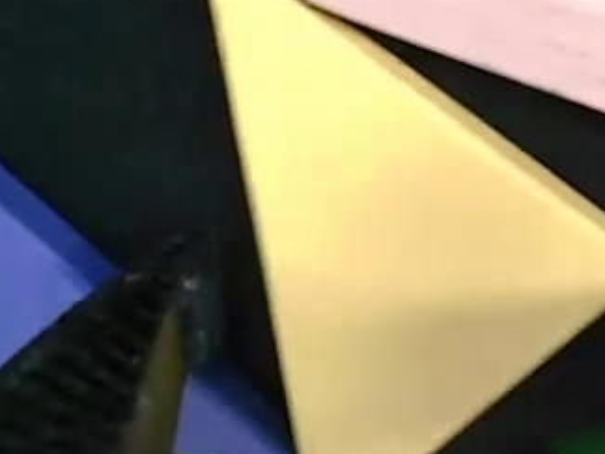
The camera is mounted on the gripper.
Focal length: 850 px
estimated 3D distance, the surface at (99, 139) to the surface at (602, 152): 6.7 cm
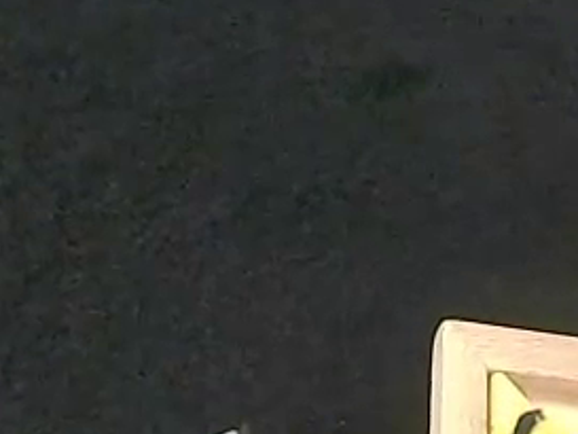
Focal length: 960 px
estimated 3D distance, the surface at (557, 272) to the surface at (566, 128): 3.9 cm
